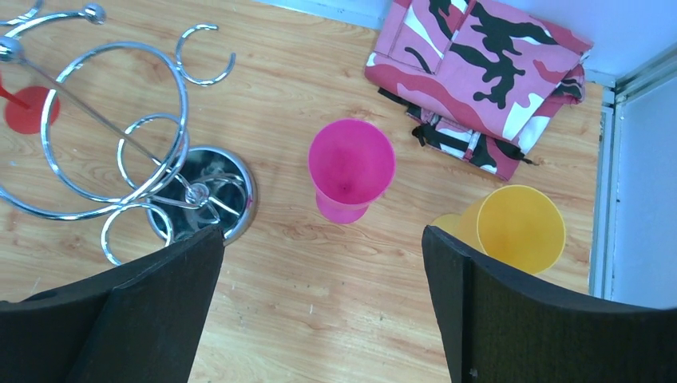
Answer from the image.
Right now, the pink camouflage cloth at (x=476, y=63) is 0.400 meters from the gripper tips.
